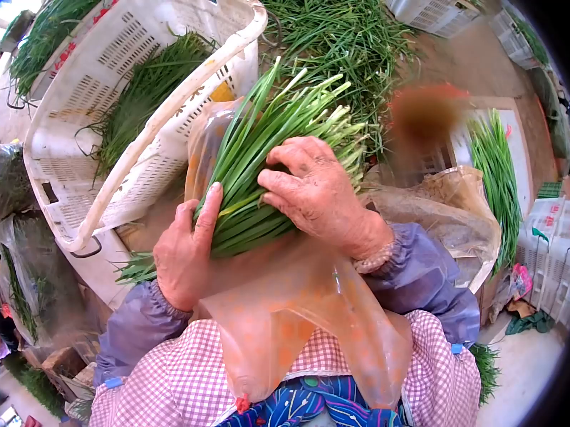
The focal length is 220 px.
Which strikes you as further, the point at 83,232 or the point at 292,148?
the point at 83,232

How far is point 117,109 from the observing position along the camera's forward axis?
0.570 meters

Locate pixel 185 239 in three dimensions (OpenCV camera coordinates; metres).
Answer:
(-0.111, 0.029, 0.227)

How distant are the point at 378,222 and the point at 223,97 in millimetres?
416

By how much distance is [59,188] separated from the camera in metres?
0.366

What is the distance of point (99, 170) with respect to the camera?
0.539 metres

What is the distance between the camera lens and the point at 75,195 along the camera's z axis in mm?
421

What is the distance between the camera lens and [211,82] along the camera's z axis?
355mm

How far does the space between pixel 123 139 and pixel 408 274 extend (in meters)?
0.786

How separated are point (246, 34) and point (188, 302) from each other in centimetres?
41.8

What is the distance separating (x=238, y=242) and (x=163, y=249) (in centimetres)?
9.4

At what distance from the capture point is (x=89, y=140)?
539 millimetres

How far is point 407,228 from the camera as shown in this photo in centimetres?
24.6

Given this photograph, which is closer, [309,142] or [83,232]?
[309,142]

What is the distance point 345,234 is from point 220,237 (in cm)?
14.2

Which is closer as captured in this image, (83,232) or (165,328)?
(165,328)

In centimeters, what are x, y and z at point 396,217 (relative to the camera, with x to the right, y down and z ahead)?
(24.9, 0.8, 44.1)

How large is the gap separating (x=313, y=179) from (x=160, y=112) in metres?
0.274

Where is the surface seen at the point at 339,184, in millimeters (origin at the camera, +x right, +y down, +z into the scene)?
(54, -28, 208)

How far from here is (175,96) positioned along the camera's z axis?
0.933 ft

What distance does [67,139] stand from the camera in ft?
1.382
